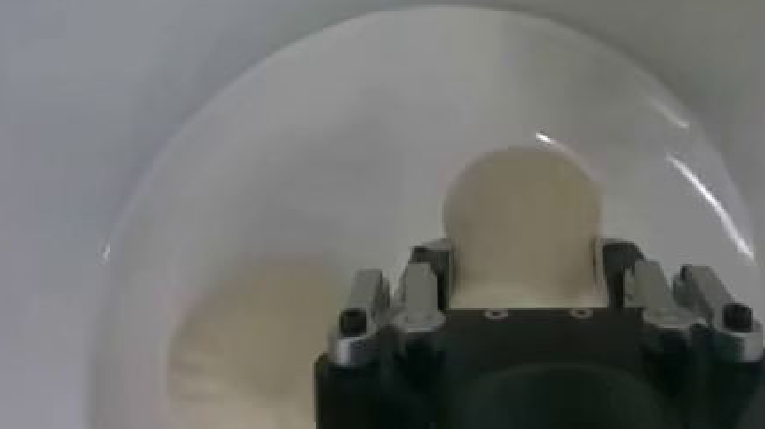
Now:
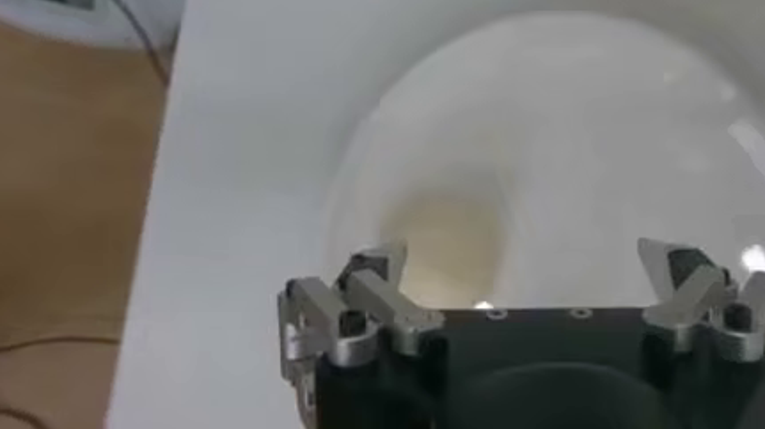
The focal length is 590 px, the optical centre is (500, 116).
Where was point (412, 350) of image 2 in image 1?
on the gripper
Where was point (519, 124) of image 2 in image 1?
[389, 154]
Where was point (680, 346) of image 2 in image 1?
on the gripper
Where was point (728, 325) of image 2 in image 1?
on the gripper
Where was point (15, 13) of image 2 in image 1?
out of view
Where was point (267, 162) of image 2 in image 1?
[20, 220]
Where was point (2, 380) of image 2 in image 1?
out of view
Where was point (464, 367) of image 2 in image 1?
on the gripper
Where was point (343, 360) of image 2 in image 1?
on the gripper
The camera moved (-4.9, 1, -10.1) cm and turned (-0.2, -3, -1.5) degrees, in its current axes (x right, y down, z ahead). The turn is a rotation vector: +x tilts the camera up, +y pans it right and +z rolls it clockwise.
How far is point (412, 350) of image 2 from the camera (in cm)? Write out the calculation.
In image 1: it moves with the camera, so can't triangulate
Estimated depth: about 14.7 cm
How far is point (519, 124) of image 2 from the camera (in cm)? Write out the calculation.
In image 1: (389, 154)
Lens distortion: small
Without the rotation = (389, 154) rotated by (0.2, 3, 1.5) degrees = (420, 149)
Shift in x = 420 - 519 = -99 px
Pixels from centre = 420 - 500 = -80 px
Depth = (focal length * move right - pixels from centre * move ahead) / shift = (590 * (-4.9) - (-80) * (-10.1)) / (-99) = (-2891 - 808) / (-99) = -3699 / (-99) = 37.4 cm
